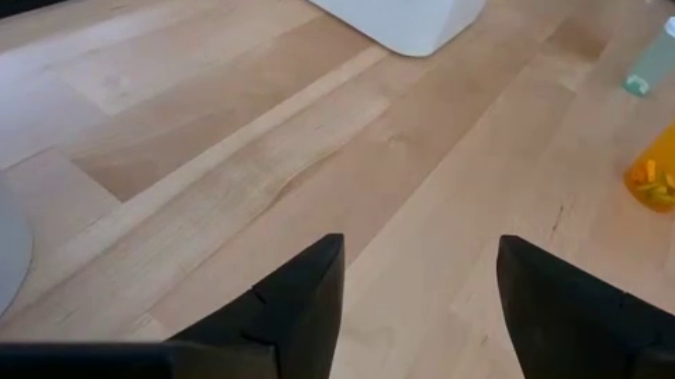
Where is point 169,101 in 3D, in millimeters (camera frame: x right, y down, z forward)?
(-89, -47, 248)

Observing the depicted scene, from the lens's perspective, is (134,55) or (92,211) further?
(134,55)

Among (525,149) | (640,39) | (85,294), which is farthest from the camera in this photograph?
(640,39)

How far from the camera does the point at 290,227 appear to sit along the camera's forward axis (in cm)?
21.1

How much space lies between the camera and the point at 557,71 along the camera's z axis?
13.87 inches

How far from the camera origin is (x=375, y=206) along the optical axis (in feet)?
0.748

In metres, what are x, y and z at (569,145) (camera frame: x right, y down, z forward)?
(0.158, -0.030, 0.292)

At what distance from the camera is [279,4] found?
1.079ft

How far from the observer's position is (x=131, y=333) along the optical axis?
170 mm

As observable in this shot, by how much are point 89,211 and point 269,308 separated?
15.9 cm

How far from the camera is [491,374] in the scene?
18.3cm

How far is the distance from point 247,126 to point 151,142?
48 millimetres

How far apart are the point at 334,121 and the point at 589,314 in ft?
0.687

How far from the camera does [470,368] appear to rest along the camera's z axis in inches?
7.21

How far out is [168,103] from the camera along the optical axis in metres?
0.246

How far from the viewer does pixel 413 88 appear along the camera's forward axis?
0.298 meters

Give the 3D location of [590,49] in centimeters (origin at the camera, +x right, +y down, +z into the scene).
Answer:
(23.3, -12.9, 39.1)

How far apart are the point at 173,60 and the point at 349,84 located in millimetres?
104

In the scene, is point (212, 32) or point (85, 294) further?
point (212, 32)

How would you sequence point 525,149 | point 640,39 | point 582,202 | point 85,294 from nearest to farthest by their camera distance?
point 85,294
point 582,202
point 525,149
point 640,39

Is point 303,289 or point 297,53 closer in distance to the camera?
point 303,289

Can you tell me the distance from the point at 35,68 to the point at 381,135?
18.4cm

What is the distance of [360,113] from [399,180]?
5.4 centimetres
